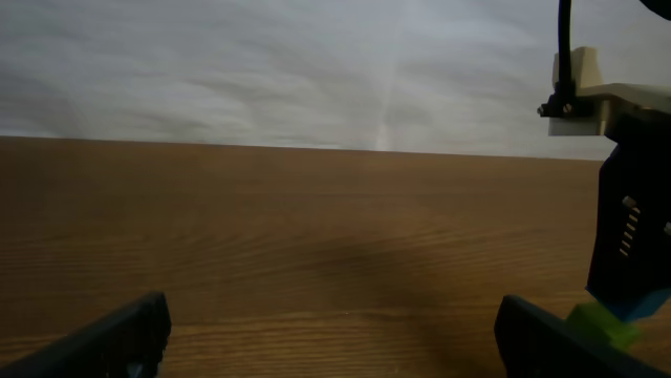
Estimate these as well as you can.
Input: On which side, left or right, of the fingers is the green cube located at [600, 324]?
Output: Right
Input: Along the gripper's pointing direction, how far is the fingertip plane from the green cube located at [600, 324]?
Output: Roughly 9.4 cm
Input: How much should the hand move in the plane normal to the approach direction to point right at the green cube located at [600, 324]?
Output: 16.7 cm right / 9.8 cm down
